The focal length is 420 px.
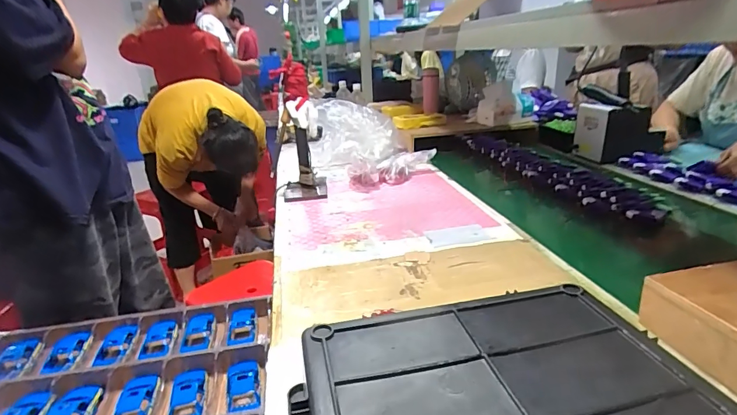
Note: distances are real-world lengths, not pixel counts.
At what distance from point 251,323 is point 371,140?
62.0cm

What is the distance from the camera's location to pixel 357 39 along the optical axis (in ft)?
7.979

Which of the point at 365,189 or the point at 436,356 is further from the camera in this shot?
the point at 365,189

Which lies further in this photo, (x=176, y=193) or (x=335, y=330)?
(x=176, y=193)

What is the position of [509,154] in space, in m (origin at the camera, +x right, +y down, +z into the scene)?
(0.385, -0.144, 1.152)

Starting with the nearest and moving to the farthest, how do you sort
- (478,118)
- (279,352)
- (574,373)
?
(574,373) < (279,352) < (478,118)

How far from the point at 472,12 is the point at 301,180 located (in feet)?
1.990

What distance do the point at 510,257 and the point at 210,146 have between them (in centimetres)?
111.4

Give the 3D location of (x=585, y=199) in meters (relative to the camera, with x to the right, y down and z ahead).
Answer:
(0.456, -0.017, 0.884)

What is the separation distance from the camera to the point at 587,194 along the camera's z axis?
2.920 ft

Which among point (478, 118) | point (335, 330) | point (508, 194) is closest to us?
point (335, 330)

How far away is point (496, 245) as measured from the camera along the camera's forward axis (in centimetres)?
71.2

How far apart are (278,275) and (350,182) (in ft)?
1.577

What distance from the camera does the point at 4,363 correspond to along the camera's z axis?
2.531ft

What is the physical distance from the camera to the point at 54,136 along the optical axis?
0.783 meters

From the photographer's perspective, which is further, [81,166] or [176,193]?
[176,193]

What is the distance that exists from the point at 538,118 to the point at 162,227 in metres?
1.633

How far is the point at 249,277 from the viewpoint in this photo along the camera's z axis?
130.0 centimetres

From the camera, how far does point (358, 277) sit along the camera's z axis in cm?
63.3

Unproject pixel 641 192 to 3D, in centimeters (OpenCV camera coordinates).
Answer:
(55.3, -3.1, 85.5)

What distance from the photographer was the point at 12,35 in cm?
72.5

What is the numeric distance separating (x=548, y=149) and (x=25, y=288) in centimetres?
140.9

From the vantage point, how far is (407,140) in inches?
57.30
